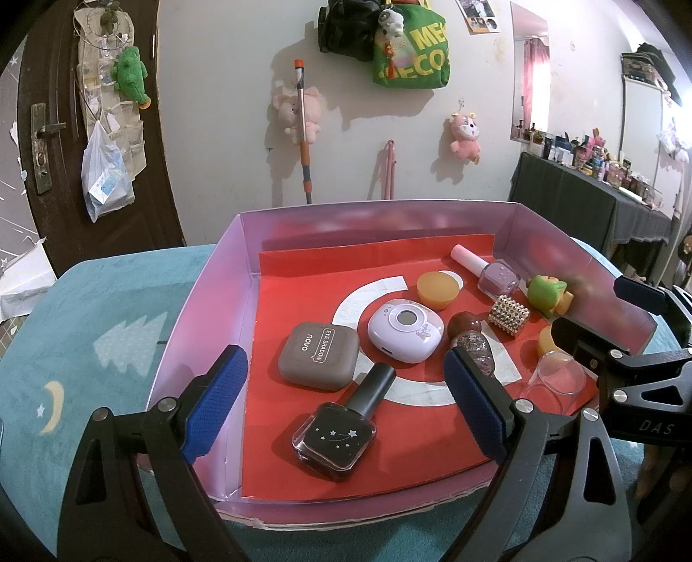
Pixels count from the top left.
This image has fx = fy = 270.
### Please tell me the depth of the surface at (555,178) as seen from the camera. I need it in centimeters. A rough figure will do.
I'd estimate 90 cm.

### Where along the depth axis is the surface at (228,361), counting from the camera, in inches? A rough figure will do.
The surface at (228,361) sits about 4 in away.

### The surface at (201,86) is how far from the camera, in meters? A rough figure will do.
0.82 m from the camera.

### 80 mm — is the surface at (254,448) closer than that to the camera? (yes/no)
no

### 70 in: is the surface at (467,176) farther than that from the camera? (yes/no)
no

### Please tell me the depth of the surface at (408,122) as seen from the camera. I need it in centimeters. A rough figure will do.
That's 103 cm.

